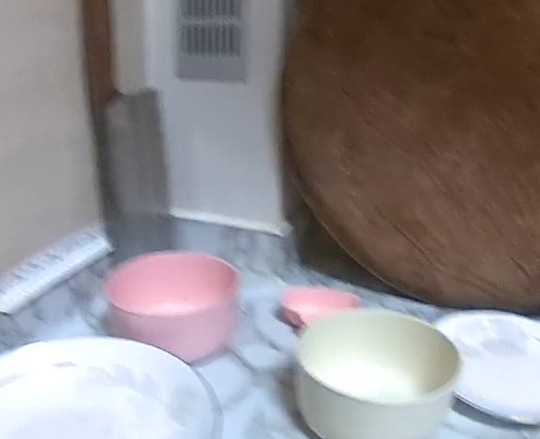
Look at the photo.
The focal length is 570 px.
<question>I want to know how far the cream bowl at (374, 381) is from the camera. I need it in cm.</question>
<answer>42.6 cm</answer>
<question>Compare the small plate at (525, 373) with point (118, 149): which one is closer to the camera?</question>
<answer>the small plate at (525, 373)</answer>
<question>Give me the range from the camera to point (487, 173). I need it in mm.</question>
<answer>488 mm</answer>
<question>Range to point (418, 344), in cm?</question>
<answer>41.3 cm</answer>
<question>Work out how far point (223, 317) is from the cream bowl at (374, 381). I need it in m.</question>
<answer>0.129 m</answer>
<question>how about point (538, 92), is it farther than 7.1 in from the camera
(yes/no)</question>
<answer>yes</answer>
